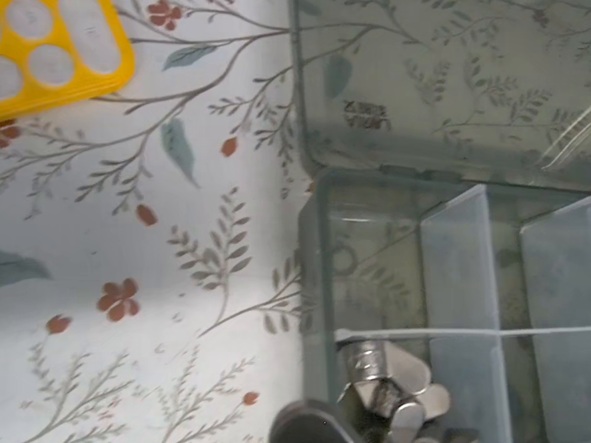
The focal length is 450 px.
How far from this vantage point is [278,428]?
3.33 inches

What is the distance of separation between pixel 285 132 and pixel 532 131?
0.569 feet

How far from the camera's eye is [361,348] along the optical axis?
0.198m

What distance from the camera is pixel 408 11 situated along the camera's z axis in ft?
0.937

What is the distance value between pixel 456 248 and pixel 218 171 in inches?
4.77

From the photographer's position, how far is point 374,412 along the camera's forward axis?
199 millimetres

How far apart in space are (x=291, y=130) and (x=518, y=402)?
0.192 m

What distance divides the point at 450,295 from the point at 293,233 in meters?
0.084

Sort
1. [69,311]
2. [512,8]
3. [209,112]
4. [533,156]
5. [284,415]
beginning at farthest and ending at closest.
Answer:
[512,8] > [533,156] > [209,112] > [69,311] > [284,415]

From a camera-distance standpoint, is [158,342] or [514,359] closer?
[158,342]

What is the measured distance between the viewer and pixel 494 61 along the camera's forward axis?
0.973 feet

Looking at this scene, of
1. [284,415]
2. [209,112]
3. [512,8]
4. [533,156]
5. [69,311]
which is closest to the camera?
[284,415]

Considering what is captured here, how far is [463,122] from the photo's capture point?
0.276m

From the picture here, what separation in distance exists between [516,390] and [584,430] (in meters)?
0.038

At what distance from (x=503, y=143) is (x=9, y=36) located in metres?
0.262

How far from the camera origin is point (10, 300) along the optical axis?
0.630ft

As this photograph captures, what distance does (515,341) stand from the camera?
246mm

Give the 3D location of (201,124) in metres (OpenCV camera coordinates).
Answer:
(-0.043, -0.043, 0.232)

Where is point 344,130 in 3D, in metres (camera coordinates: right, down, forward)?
(0.029, -0.046, 0.253)

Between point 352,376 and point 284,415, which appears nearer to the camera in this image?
point 284,415

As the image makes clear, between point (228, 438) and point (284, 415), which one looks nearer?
point (284, 415)

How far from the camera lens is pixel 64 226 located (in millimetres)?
204

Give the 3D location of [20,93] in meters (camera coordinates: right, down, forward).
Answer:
(-0.109, -0.047, 0.204)
